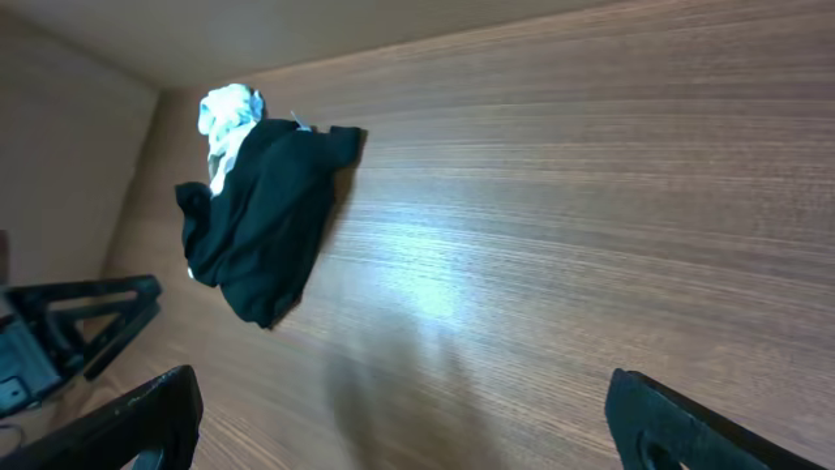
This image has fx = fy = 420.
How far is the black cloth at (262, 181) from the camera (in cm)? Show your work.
Real span ≈ 22.6 cm
Edges: (220, 285), (287, 121)
Apparent span = √((287 − 220)² + (285 − 121)²) = 177 px
Depth = focal length × real span ÷ apparent span = 420 × 22.6 ÷ 177 = 53.6 cm
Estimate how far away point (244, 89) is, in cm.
66.8
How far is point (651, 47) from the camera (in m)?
0.362
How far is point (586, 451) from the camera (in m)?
0.314
